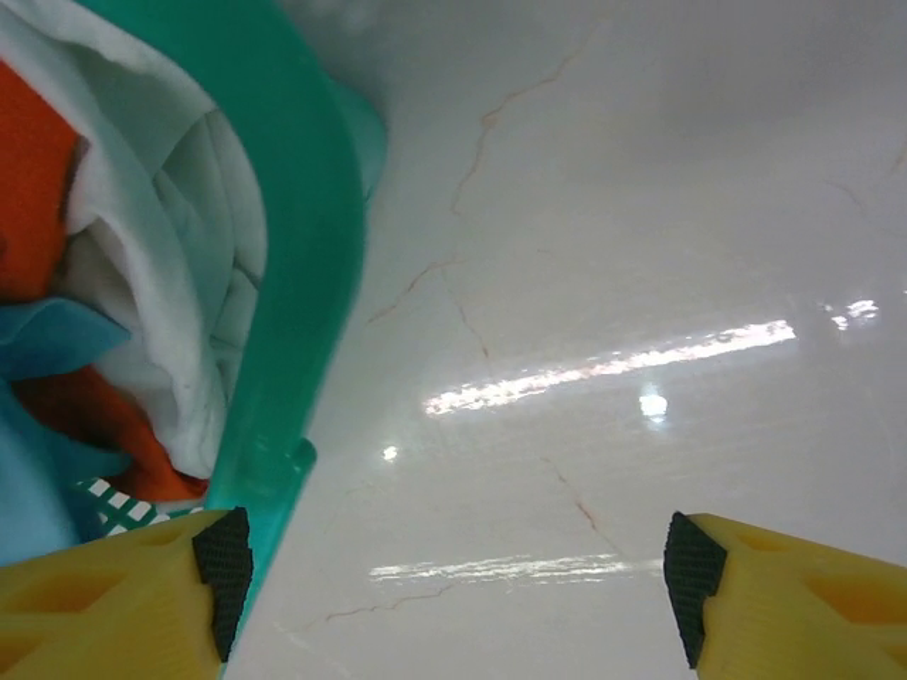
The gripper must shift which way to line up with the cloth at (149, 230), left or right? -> left
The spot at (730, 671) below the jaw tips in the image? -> yes
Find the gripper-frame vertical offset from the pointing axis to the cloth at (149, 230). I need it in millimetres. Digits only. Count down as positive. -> -34
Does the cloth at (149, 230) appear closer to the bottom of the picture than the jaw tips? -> no
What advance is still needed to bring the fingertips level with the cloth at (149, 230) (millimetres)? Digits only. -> 68
